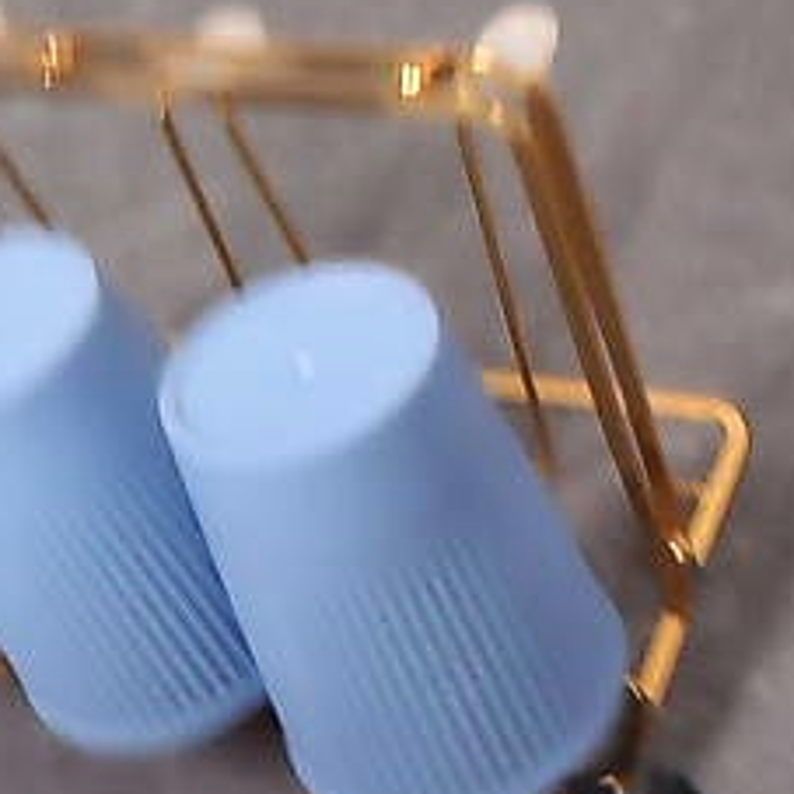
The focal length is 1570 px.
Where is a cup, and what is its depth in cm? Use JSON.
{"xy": [435, 631], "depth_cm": 30.4}
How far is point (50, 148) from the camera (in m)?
0.627
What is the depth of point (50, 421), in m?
0.323
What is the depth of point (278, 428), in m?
0.287
